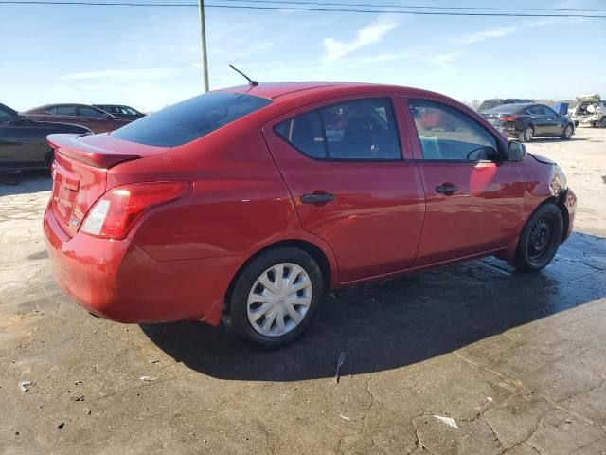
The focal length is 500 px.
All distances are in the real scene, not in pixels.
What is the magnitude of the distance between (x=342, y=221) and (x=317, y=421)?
1.27 meters

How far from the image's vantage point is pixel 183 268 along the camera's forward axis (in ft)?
9.02

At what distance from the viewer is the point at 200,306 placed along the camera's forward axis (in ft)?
9.50

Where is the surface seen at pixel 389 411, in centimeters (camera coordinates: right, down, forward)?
(46, 99, 267)

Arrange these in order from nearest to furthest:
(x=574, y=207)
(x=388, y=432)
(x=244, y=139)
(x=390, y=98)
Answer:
(x=388, y=432) < (x=244, y=139) < (x=390, y=98) < (x=574, y=207)

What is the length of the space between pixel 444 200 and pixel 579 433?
1.81 m

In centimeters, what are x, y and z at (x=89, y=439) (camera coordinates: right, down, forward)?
(-103, 102, 240)

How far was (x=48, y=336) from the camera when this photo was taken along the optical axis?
11.2 feet

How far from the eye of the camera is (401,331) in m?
3.62

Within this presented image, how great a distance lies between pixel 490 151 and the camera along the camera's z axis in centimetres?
429

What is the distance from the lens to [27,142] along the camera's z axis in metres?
9.20

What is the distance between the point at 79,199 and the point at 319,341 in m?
1.78

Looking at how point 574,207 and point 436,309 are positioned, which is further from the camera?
point 574,207

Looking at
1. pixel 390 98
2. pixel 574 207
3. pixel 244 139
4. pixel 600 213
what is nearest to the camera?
pixel 244 139

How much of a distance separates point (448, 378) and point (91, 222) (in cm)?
225

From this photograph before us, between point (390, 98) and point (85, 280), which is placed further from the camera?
point (390, 98)

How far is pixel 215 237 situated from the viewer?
2.80 meters

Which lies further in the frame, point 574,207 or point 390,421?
point 574,207

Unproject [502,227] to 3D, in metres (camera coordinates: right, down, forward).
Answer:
(1.74, 0.00, 4.34)

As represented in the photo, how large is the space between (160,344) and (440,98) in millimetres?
2826

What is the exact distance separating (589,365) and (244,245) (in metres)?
2.34

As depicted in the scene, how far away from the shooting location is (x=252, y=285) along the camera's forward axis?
9.96 feet

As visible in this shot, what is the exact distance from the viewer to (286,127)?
315 centimetres
